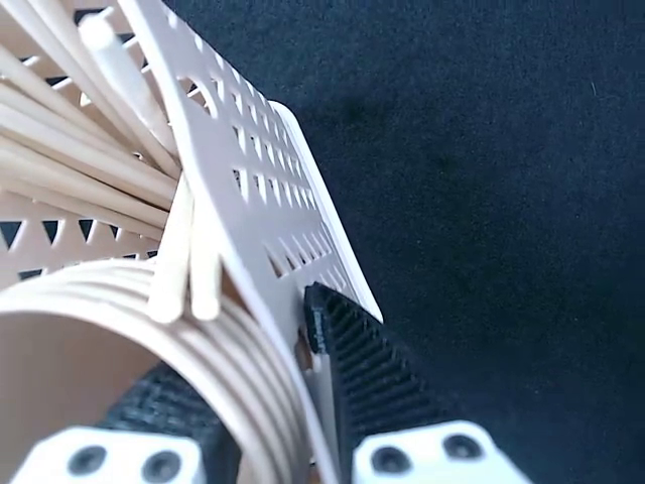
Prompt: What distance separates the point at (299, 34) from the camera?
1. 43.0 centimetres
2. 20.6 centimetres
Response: 2

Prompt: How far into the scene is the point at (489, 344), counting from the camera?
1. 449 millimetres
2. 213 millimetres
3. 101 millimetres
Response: 2

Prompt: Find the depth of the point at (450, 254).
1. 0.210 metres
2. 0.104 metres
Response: 1

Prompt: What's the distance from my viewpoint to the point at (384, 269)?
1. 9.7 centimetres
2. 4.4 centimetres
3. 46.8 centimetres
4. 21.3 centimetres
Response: 4

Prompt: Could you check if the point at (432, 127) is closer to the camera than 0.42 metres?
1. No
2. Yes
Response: 2

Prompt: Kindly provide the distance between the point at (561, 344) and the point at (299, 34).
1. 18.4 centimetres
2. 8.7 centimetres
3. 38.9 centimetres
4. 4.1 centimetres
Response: 1

